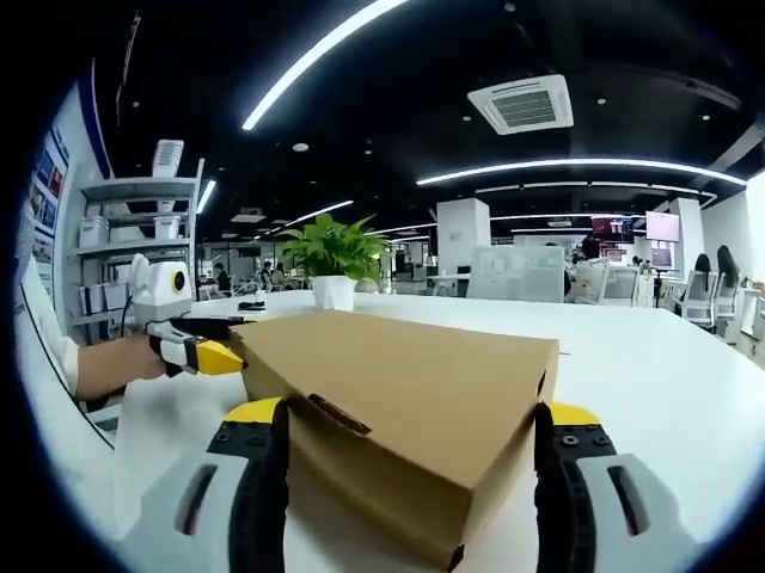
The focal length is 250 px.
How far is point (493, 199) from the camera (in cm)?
526.8
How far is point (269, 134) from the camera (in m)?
2.40
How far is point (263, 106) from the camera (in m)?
1.65
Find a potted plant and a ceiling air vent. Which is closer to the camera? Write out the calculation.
Potted plant: pixel (332, 251), depth ≈ 75.6 cm
Ceiling air vent: pixel (532, 104), depth ≈ 166.3 cm
Depths: 75.6 < 166.3
Answer: potted plant
